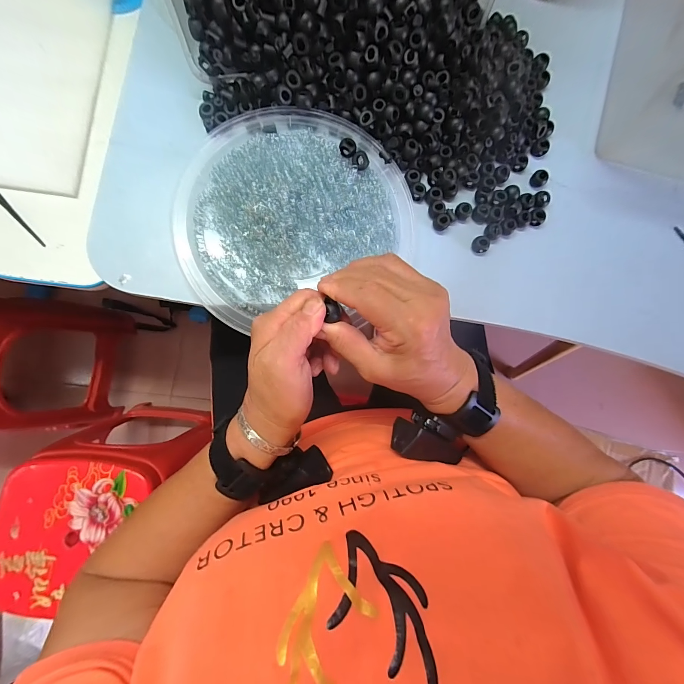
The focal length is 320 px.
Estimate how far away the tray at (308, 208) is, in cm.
31.9
